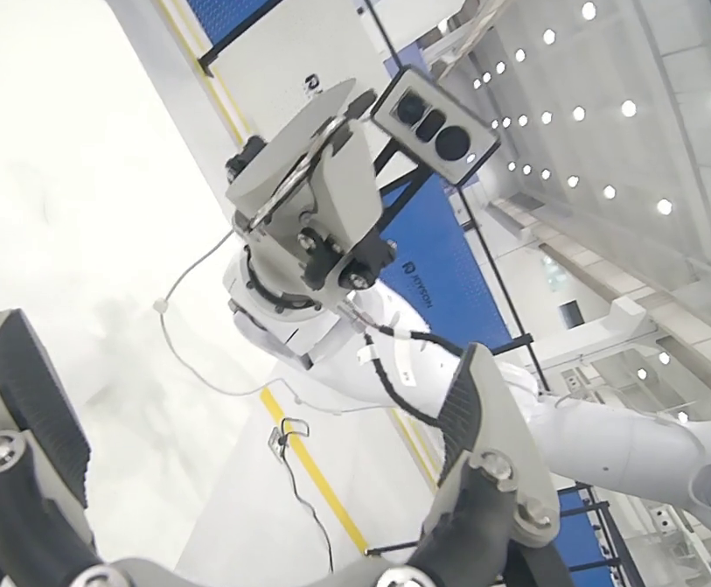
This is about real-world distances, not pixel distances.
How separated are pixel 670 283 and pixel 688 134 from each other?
1953 millimetres

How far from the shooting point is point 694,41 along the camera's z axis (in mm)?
4943

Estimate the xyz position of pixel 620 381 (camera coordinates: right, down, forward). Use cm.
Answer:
(369.1, 125.7, 654.9)

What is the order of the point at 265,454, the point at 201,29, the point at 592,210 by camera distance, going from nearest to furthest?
the point at 265,454 → the point at 201,29 → the point at 592,210

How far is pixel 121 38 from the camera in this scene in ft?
1.79

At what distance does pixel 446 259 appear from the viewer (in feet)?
10.39

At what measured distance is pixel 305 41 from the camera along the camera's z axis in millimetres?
2788

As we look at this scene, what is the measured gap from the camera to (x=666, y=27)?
5.10 metres

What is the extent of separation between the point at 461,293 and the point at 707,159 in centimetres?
417.2

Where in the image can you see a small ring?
(303, 164)

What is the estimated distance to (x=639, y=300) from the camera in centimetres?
631.9

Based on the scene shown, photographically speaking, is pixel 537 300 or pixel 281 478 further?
pixel 537 300

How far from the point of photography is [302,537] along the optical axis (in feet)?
5.90

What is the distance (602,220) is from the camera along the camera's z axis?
730.7 centimetres

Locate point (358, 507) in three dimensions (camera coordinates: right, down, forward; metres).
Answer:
(0.033, 1.264, 2.435)

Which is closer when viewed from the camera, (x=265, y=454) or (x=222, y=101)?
(x=265, y=454)

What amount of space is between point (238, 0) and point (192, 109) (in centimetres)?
86.5

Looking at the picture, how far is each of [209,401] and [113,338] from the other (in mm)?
140
